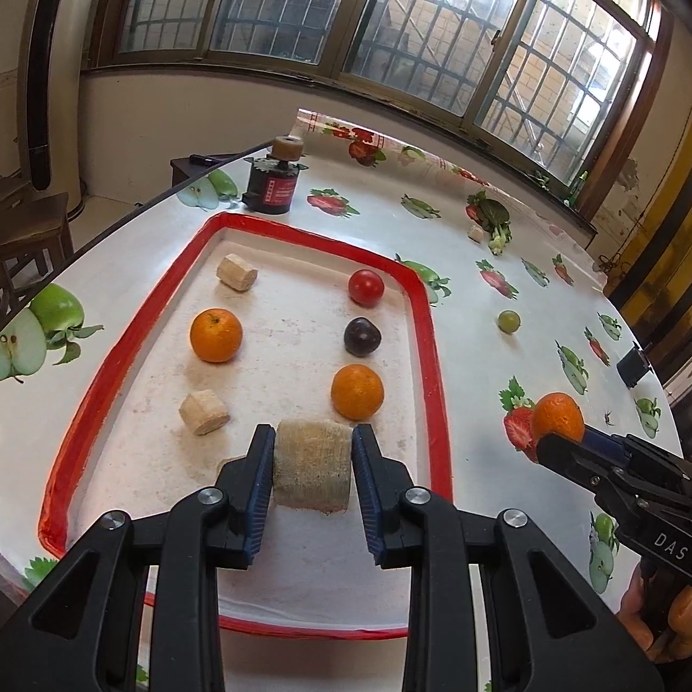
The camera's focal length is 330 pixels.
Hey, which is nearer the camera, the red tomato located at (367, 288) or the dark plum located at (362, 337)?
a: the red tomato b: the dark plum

b

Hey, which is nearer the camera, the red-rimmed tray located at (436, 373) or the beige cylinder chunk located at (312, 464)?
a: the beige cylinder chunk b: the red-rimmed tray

a

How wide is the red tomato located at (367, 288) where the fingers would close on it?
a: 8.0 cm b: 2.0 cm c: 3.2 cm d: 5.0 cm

c

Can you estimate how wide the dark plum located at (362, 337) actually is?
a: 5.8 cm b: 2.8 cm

b

